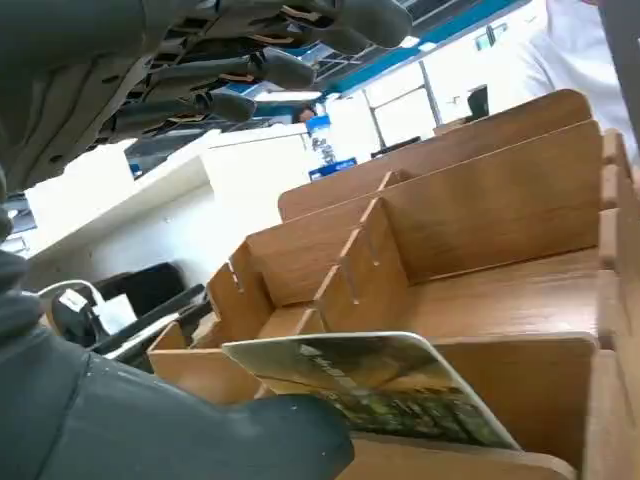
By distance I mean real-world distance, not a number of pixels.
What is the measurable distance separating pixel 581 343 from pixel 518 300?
8.6cm

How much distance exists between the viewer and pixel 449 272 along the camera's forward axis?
8.18 inches

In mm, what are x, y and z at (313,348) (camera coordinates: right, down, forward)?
(-1, 20, 81)

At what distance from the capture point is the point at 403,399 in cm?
8.4

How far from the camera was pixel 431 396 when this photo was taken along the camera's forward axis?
0.079 metres

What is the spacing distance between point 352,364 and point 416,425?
0.024 m

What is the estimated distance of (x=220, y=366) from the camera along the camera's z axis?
18.2 cm

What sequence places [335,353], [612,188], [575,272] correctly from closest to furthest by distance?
[335,353]
[612,188]
[575,272]

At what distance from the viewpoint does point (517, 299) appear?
0.172 meters

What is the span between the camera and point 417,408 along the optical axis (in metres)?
0.085

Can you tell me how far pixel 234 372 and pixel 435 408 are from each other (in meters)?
0.115

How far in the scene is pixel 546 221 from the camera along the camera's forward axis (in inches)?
7.18

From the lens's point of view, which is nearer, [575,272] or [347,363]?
[347,363]

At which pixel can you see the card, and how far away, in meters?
(373, 385), 0.084 meters

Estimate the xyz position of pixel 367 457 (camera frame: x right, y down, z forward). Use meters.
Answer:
(0.011, 0.050, 0.099)

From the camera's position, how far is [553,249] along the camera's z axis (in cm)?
18.5

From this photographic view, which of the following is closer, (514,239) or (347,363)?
(347,363)
